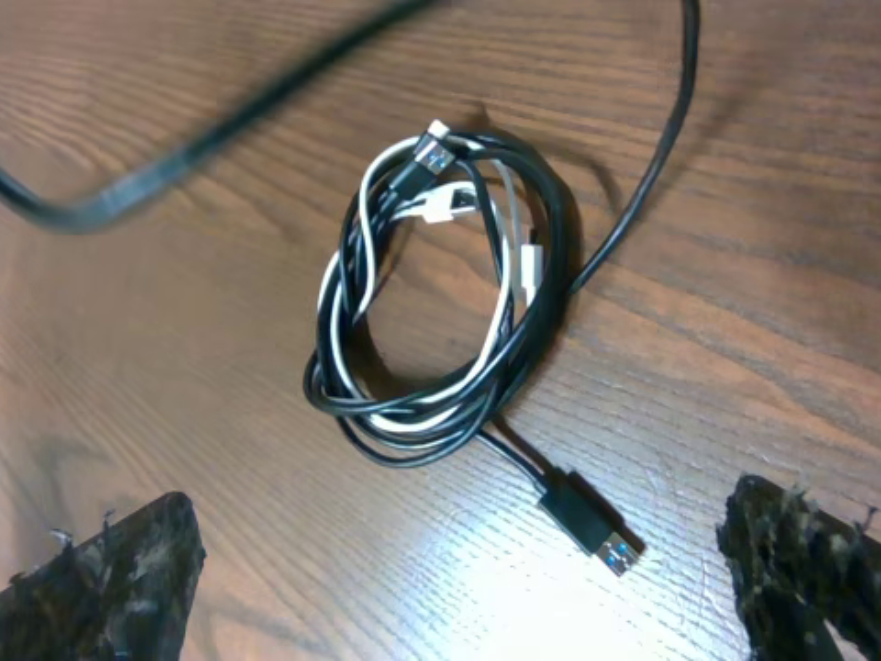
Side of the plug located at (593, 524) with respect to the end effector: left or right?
right
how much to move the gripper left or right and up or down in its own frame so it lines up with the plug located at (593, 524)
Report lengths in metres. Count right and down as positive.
[0.055, 0.089]
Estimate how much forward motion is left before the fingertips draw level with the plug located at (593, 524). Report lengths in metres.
0.102
